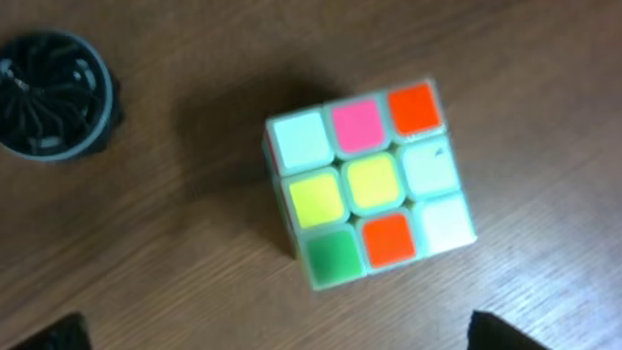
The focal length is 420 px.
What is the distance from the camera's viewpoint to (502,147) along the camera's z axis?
19.9cm

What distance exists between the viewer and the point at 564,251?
0.658 ft

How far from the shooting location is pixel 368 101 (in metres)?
0.135

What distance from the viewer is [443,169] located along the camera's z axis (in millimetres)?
137

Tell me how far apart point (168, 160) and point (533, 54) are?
0.173 meters

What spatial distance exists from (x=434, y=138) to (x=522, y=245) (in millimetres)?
93

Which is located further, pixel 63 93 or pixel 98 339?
pixel 98 339

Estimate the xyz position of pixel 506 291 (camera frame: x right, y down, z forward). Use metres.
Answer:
(0.087, 0.053, 0.196)

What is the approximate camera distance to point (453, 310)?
193mm

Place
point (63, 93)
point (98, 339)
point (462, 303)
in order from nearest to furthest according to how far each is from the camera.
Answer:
point (63, 93), point (98, 339), point (462, 303)

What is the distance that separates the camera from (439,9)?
0.648 feet

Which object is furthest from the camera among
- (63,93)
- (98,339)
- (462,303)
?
(462,303)

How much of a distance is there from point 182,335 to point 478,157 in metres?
0.154

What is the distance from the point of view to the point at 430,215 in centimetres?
13.6

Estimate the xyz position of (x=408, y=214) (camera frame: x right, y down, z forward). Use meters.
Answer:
(0.030, 0.012, 0.135)

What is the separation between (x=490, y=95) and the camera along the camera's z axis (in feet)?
0.652

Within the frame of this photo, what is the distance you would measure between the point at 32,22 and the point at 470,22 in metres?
0.197

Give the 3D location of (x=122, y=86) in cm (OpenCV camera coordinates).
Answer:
(-8.3, -3.9, 17.7)

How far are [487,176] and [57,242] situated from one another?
0.194 meters

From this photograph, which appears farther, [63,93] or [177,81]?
[177,81]

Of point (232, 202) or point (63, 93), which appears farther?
point (232, 202)

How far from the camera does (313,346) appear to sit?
184 millimetres

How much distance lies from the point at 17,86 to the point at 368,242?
141 mm
